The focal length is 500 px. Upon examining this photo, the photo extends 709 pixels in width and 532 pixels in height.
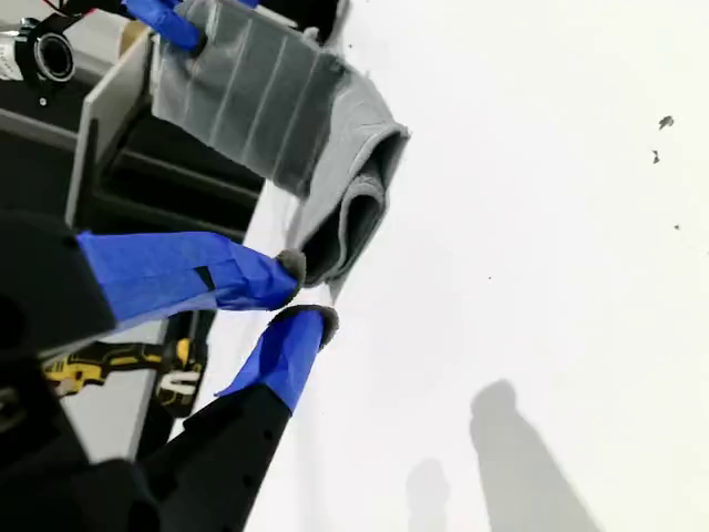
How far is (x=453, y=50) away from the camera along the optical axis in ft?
0.78

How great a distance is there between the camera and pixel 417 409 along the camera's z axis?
188 mm

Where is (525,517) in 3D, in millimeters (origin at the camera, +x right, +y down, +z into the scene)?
(43, 64, 128)

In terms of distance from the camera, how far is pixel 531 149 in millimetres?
164

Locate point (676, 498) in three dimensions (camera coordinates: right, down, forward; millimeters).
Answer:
(62, 45, 97)

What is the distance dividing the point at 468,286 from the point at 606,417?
70 millimetres

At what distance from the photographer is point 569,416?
0.410 feet

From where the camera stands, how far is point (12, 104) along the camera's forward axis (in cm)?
134.5

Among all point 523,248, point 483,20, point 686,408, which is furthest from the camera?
point 483,20

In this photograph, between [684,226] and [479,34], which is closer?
[684,226]

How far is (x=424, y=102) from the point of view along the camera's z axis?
25.5 centimetres

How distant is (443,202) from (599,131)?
0.256ft

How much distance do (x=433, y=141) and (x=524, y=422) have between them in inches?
5.51

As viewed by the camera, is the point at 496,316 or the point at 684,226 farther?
the point at 496,316

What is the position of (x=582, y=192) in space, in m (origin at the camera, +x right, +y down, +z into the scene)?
(0.062, -0.020, 0.139)

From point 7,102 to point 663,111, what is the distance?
64.06 inches

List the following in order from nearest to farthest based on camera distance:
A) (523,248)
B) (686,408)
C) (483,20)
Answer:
1. (686,408)
2. (523,248)
3. (483,20)

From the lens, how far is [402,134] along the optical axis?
0.872ft

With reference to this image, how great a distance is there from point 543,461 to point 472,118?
0.13 m

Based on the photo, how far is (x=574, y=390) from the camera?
0.12 m

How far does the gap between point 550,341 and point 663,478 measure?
0.04m

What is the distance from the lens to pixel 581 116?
14.6cm

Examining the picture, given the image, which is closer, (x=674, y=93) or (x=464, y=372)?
(x=674, y=93)
